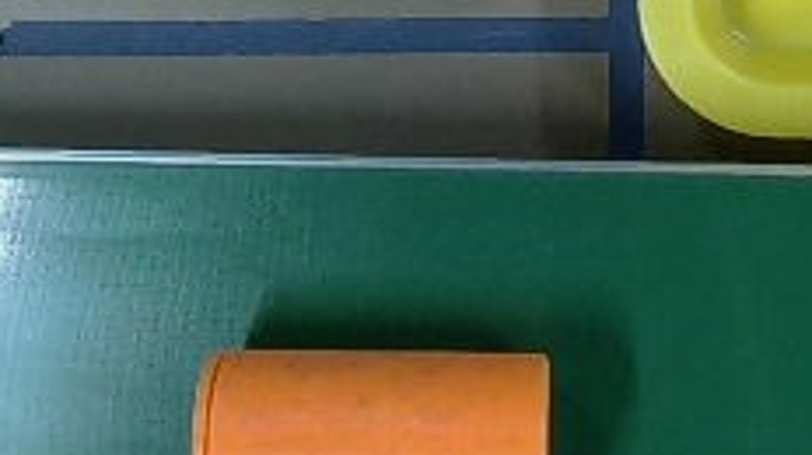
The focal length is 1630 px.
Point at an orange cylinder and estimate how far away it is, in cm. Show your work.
Pixel: (320, 446)
Edges: (194, 448), (547, 448)
Span in the image = 547 - 194 = 353 px
Real span ≈ 8.0 cm
Depth = focal length · real span / span in the image = 1630 · 8.0 / 353 = 36.9 cm
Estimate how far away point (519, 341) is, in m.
0.40
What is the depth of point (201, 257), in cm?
39.9
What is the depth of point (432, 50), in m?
0.46
